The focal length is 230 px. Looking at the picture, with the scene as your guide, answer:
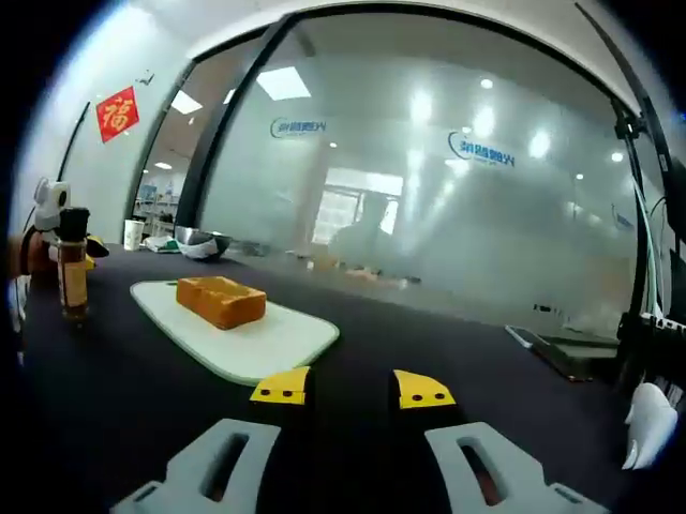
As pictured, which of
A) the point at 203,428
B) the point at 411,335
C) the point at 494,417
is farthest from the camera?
the point at 411,335

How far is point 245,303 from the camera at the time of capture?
24.3 cm

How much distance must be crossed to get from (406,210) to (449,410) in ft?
2.087

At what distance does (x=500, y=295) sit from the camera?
59.8 cm

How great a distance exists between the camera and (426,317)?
52.9 centimetres

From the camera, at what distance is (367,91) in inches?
26.22

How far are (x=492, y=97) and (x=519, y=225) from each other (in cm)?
51.4

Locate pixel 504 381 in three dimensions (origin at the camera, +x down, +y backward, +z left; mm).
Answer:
(147, -209, -186)

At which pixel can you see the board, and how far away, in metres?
[269,343], 0.217 metres

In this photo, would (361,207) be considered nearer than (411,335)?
No

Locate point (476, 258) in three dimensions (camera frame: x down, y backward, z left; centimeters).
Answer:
(-1.6, -61.3, -36.4)

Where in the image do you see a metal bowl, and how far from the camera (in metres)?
(199, 244), 0.528 metres

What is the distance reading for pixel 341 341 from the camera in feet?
0.924

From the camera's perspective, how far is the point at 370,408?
150mm

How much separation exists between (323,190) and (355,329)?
0.509 m

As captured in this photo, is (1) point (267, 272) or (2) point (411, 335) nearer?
(2) point (411, 335)

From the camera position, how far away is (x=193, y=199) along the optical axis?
0.778 m

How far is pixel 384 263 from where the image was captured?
0.671 metres

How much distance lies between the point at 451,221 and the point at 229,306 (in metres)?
0.614
